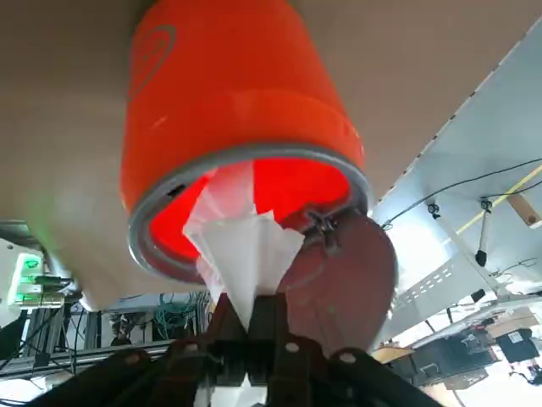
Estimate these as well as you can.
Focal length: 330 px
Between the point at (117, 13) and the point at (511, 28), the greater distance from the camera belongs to the point at (511, 28).
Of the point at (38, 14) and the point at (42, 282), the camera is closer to the point at (38, 14).
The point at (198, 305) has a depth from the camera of 237.3 cm.
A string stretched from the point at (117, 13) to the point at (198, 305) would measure 230.7 cm.
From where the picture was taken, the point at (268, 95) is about 17.5 cm away.
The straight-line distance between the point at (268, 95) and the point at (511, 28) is 36.0 cm.
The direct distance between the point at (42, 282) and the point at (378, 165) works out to 57.6 cm.
